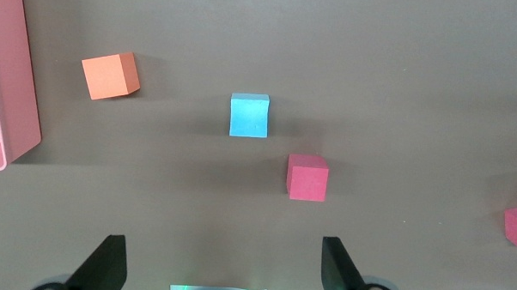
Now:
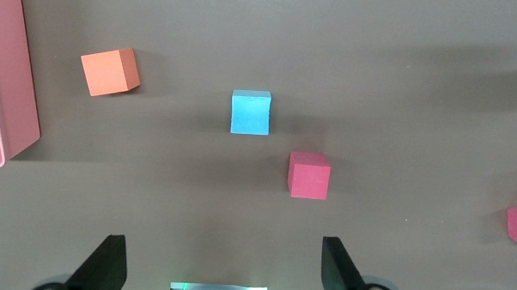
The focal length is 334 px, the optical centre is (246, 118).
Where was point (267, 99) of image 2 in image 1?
[265, 102]
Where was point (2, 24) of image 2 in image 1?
[4, 29]
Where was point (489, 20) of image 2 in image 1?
[484, 23]
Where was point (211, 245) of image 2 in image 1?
[211, 248]
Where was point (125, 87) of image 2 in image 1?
[126, 91]
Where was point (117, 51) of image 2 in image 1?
[117, 56]
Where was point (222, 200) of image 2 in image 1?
[222, 202]
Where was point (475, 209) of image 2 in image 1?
[472, 211]
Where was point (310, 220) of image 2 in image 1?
[309, 222]
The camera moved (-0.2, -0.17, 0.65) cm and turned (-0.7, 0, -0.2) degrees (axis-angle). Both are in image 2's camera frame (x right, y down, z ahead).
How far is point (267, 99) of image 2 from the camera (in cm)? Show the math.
In image 1: (265, 102)
Lens distortion: small
With the camera's turn undone = (265, 102) rotated by (0.7, 0, 0.2) degrees = (265, 98)
Parallax in x = 265 - 267 = -2 px, too small to triangulate
Depth by eye ≈ 50.2 cm
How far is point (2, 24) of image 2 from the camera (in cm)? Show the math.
In image 1: (4, 29)
Lens distortion: small
With the camera's turn undone = (4, 29) rotated by (0.7, 0, 0.2) degrees = (4, 24)
Parallax in x = 4 - 2 = 2 px, too small to triangulate
Depth by eye ≈ 47.8 cm
